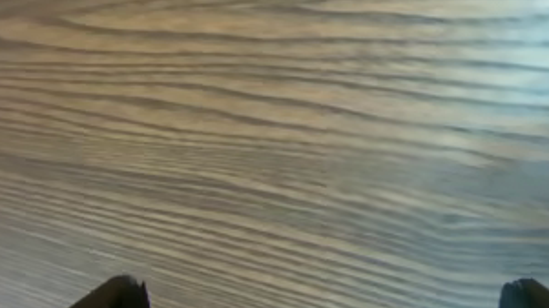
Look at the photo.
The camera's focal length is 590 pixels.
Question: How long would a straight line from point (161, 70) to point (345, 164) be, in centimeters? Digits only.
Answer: 9.6

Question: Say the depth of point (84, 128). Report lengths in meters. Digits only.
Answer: 0.295

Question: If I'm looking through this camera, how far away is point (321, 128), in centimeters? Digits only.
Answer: 22.2

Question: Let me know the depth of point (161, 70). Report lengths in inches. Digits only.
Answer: 10.3

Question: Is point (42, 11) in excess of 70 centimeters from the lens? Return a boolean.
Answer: False

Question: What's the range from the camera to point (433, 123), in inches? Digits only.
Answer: 7.8

